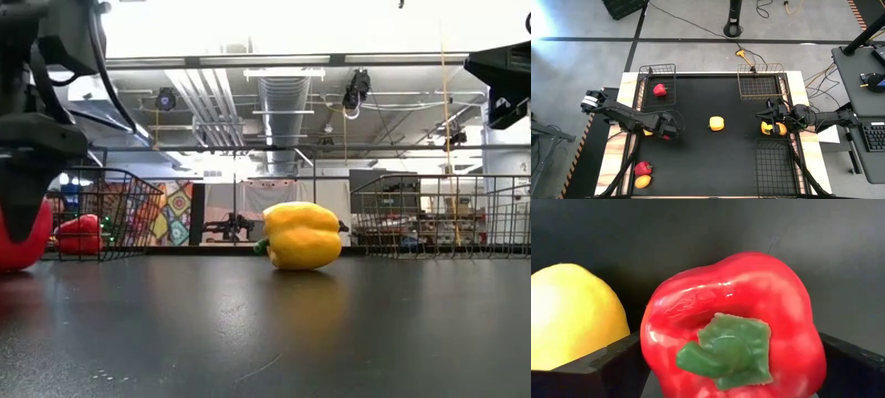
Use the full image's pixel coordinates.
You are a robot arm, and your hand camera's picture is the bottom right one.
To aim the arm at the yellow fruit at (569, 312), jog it 81 millimeters left and 19 millimeters up.
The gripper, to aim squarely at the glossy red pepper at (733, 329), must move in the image up.
